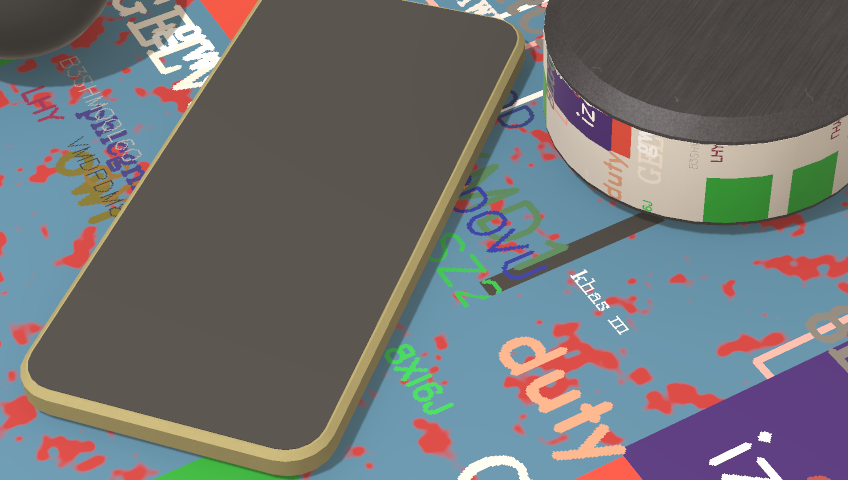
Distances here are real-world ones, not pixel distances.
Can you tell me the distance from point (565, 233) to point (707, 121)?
0.05 meters

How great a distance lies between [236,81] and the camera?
49.4 cm

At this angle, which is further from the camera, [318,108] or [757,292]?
[318,108]

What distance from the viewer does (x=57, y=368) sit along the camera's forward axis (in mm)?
427

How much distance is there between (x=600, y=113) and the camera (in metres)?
0.45

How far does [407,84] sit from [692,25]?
76 mm

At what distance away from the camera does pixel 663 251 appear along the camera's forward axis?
0.46 m

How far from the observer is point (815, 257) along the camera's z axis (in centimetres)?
45.3

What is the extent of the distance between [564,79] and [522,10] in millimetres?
72

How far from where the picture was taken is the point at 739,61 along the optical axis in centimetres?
45.0

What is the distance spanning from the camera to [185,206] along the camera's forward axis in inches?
18.18

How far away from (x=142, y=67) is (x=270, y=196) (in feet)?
0.23

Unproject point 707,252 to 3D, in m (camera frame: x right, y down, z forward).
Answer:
(0.068, 0.003, 0.455)

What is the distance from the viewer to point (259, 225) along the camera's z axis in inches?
17.96

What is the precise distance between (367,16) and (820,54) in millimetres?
125

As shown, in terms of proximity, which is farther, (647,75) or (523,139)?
(523,139)

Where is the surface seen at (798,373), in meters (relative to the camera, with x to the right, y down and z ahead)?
(0.084, 0.030, 0.428)

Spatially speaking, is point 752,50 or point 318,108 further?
point 318,108

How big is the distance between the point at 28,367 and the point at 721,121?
0.17 m

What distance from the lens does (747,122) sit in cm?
43.7

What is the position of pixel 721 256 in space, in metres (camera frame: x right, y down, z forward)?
(0.071, 0.004, 0.454)
